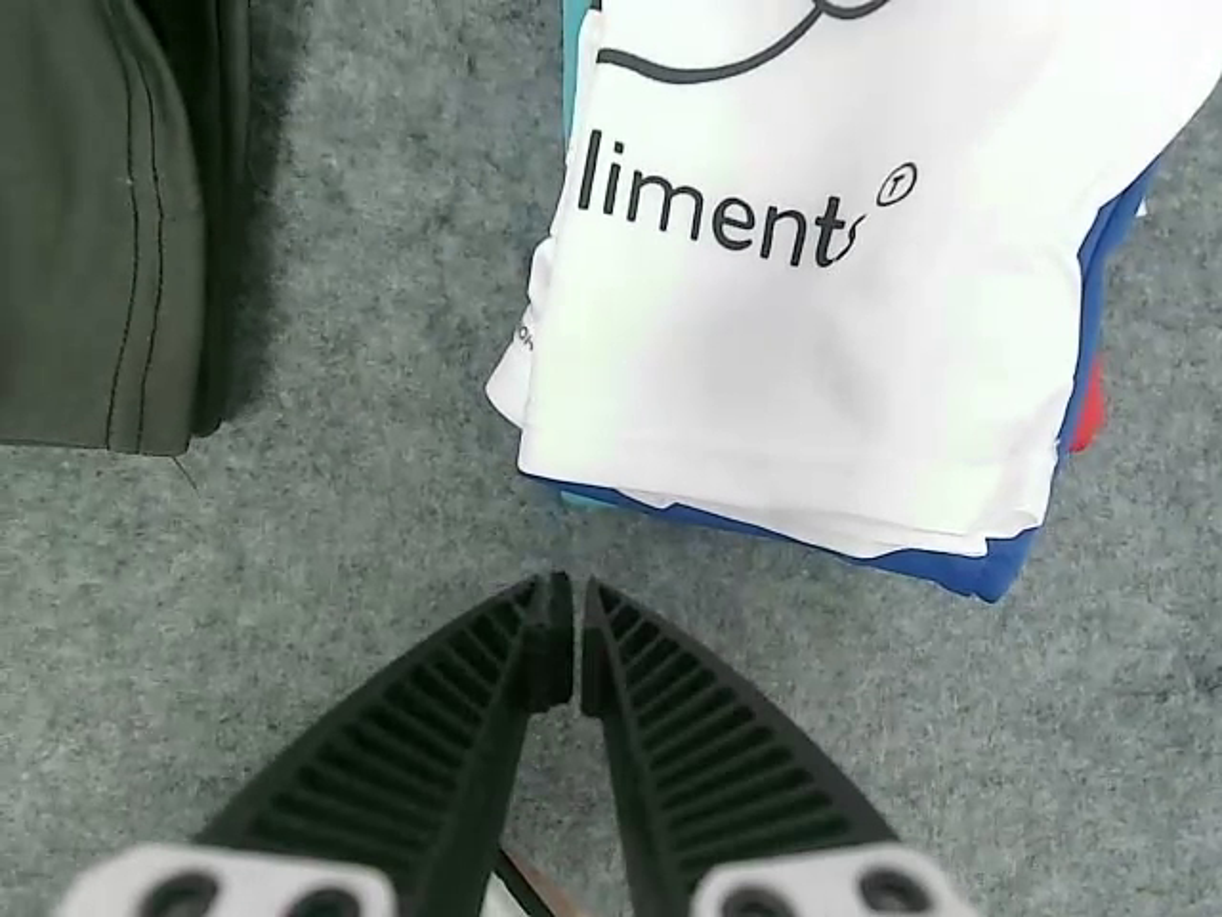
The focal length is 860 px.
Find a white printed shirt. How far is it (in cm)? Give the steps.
Pixel: (841, 268)
Edge pixels: (565, 165), (1102, 300)
Size in pixels = √((1102 - 565)² + (300 - 165)²) = 554 px
True size ≈ 13.5 cm
Depth = focal length × true size / size in pixels = 860 × 13.5 / 554 = 21.0 cm
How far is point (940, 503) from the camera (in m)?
0.204
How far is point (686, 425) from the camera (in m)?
0.209
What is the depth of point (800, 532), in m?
0.216
